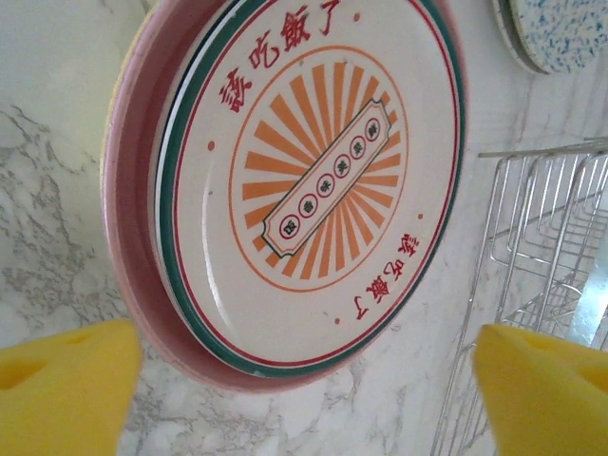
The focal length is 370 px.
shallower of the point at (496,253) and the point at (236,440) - The point at (236,440).
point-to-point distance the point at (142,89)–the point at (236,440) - 210 mm.
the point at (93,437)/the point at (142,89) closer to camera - The point at (93,437).
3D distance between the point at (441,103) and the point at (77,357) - 200 mm.
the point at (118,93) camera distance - 96 mm.
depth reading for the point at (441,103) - 202 mm.
